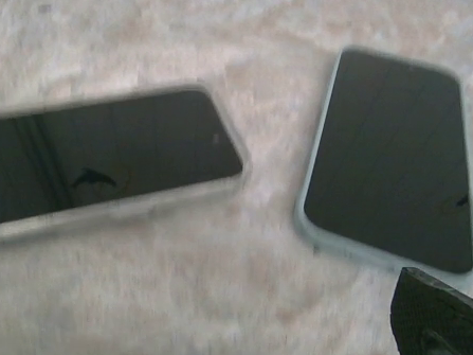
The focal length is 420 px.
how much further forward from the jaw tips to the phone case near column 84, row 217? Approx. 2.7 in.
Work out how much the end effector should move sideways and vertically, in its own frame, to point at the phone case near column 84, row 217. Left 1.7 in / down 1.2 in.
